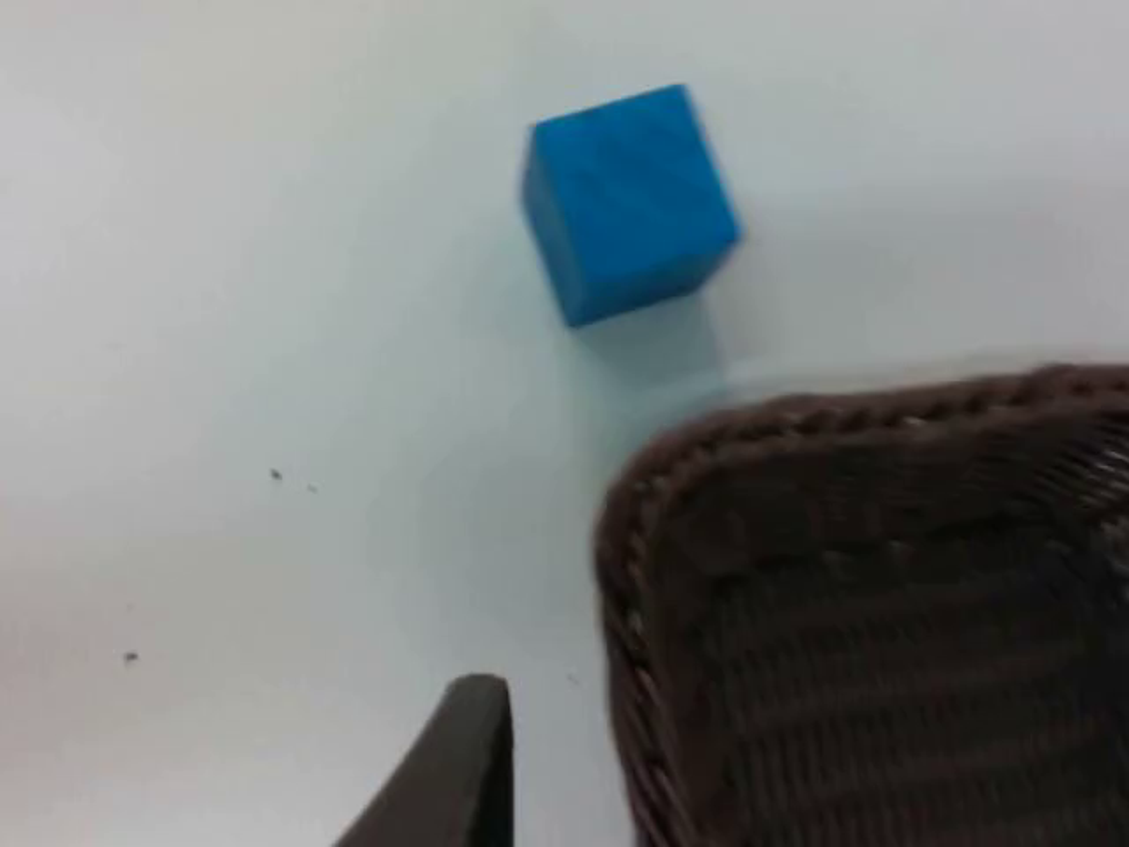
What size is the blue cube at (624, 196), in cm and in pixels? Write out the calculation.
Real size ≈ 6.3 cm
Opposite edges: (596, 107), (658, 302)
Size in the image = √((658 - 596)² + (302 - 107)²) = 205 px
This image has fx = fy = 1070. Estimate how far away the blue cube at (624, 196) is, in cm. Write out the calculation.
Depth = focal length × real size / size in the image = 1070 × 6.3 / 205 = 32.9 cm
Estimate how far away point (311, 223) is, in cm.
34.2
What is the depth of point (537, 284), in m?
0.349
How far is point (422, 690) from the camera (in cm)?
32.2
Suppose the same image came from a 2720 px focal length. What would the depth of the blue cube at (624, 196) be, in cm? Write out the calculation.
Depth = focal length × real size / size in the image = 2720 × 6.3 / 205 = 83.6 cm
